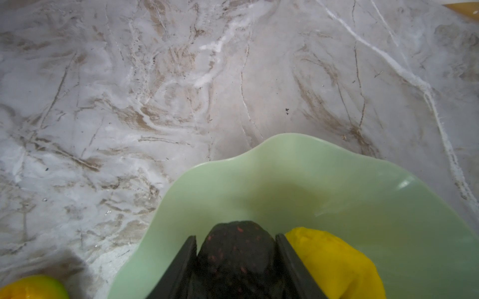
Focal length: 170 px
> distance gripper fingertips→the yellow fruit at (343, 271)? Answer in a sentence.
Measured from the fingertips, the yellow fruit at (343, 271) is 61 millimetres away.
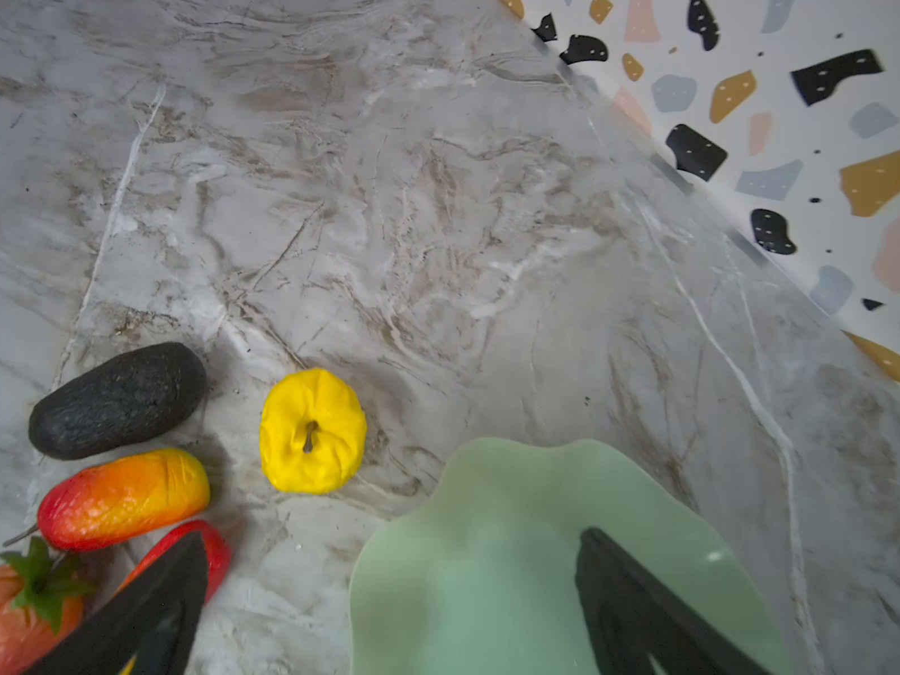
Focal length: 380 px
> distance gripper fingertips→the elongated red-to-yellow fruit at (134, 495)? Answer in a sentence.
Measured from the fingertips, the elongated red-to-yellow fruit at (134, 495) is 179 millimetres away.
